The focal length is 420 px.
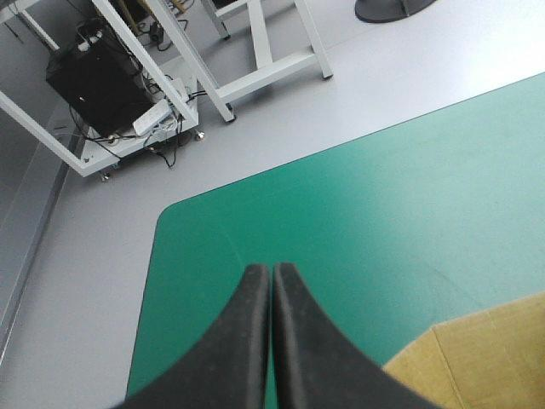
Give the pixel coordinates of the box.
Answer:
(477, 359)

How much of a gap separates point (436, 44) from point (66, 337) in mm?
2138

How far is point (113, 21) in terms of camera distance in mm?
1818

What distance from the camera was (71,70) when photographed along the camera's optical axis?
6.975ft

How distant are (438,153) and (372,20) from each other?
2.09 m

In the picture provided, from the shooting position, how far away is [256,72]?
227.7 centimetres

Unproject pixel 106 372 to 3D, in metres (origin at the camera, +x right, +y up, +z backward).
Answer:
(-0.624, -0.724, -1.627)

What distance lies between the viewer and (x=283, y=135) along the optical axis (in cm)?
208.9

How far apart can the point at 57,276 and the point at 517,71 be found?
2283 millimetres

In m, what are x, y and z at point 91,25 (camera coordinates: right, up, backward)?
(-0.918, 0.820, -2.196)

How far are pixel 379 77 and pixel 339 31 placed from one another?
0.59 meters

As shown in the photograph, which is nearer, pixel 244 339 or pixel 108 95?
pixel 244 339

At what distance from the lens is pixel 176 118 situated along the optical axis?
231.6cm

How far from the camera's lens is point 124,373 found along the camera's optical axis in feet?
5.21

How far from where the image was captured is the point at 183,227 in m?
0.69

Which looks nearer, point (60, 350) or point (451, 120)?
point (451, 120)

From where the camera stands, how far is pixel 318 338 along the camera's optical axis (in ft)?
0.26

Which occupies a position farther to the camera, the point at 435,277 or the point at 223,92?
the point at 223,92
